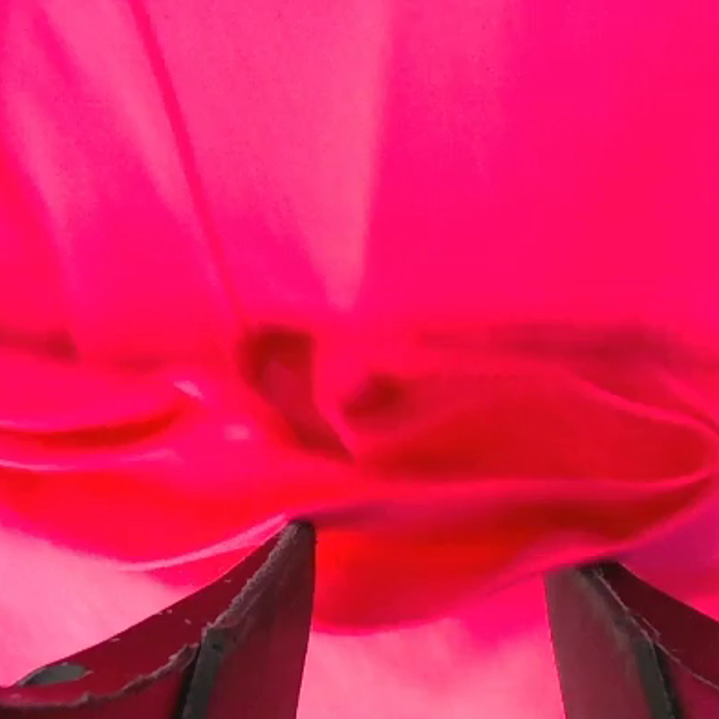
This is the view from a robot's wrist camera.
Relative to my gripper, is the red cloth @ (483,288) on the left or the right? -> right
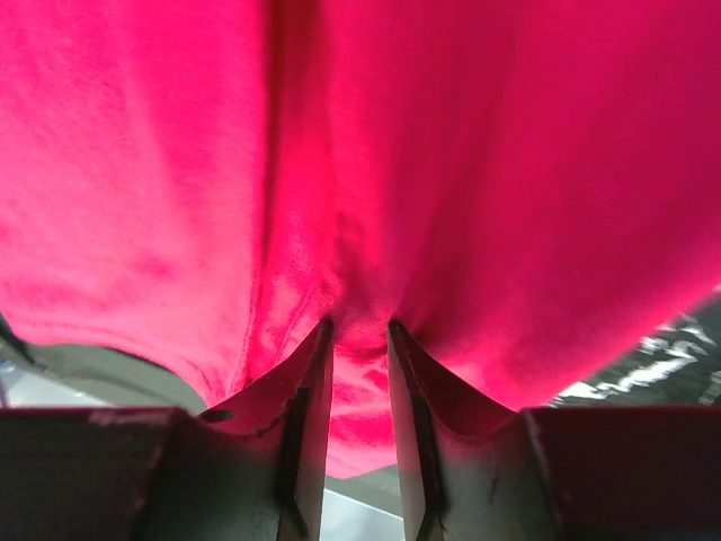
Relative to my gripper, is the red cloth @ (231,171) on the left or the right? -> left
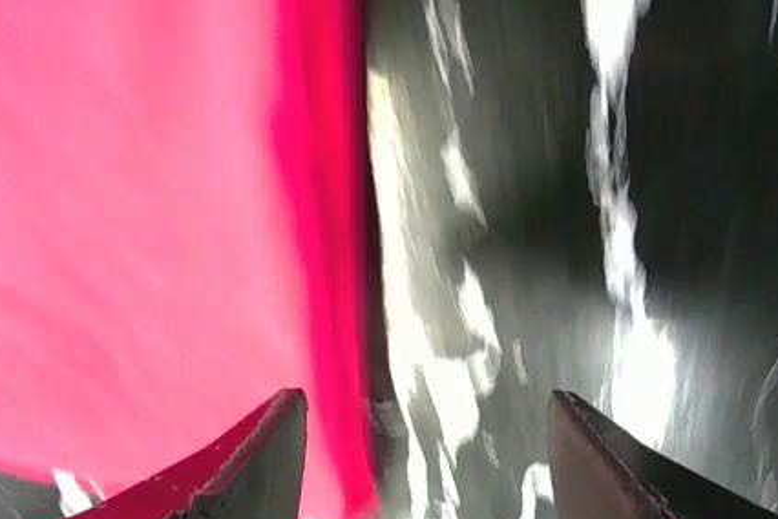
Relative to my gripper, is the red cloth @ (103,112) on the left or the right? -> left
